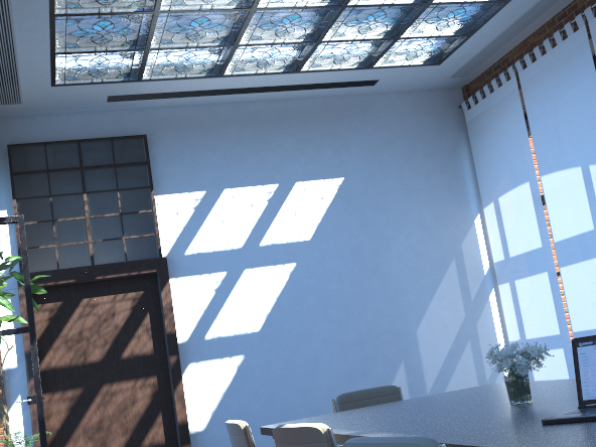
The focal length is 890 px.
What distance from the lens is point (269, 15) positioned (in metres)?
7.33

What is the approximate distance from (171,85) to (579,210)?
4.02 meters

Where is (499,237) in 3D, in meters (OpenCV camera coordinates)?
(2.18, 0.15, 9.55)

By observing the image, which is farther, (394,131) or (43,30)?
(394,131)

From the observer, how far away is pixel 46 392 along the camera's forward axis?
850 cm

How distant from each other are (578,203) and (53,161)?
502cm

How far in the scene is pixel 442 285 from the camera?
31.7 ft

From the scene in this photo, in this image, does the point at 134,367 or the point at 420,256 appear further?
the point at 420,256

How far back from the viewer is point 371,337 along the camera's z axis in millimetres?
9330

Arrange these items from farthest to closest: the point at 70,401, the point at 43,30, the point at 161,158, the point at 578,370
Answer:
the point at 161,158 → the point at 70,401 → the point at 43,30 → the point at 578,370

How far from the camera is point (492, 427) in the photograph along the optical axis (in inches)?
134

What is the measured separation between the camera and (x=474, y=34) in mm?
8471

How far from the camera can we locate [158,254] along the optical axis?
29.2 feet

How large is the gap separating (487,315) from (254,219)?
2775mm

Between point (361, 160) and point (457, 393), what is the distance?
403 cm

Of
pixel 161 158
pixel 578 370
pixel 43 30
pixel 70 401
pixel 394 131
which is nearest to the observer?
pixel 578 370

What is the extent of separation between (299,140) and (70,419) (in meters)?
3.62

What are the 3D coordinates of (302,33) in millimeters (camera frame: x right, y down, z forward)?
(41, -1673, 7831)

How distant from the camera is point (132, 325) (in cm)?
881

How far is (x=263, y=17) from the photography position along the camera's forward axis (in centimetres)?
735

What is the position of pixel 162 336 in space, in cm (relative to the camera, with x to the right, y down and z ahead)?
(-132, 111, 886)

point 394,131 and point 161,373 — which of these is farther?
point 394,131

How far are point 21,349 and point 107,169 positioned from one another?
326 centimetres
